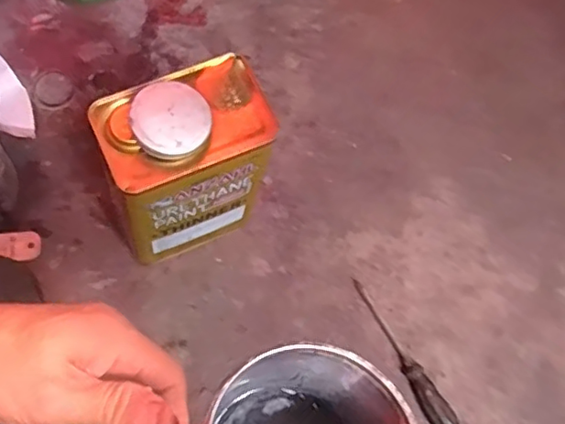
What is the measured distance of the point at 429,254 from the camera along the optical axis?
0.843 m

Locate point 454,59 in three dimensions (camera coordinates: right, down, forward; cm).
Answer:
(25.2, -22.9, 96.2)

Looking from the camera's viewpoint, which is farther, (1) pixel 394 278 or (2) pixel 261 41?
(2) pixel 261 41

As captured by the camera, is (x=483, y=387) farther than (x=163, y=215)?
Yes

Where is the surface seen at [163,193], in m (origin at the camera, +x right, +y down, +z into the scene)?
(-0.114, -0.018, 0.567)

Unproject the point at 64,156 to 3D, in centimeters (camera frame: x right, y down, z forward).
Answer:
(-30.5, -7.9, 81.4)

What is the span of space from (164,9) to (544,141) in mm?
585

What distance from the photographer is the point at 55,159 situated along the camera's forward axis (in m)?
0.811

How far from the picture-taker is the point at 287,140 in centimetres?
85.3

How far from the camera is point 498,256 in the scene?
85.4cm

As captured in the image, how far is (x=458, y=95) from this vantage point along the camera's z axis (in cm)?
93.7

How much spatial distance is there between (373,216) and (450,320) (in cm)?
16.4

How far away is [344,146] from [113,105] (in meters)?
0.390

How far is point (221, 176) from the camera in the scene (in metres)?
0.603

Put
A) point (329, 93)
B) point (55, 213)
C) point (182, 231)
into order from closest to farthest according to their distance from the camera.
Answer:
point (182, 231) → point (55, 213) → point (329, 93)

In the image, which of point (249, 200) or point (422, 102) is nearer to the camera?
point (249, 200)

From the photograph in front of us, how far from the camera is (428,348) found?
79.2 centimetres

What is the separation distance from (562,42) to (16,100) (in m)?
0.817

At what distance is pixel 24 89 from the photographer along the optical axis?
0.837 meters

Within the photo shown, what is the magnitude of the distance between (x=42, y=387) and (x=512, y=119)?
0.810 m

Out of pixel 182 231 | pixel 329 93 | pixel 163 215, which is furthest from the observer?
pixel 329 93

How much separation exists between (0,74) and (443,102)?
64.1cm

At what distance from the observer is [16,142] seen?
31.62 inches
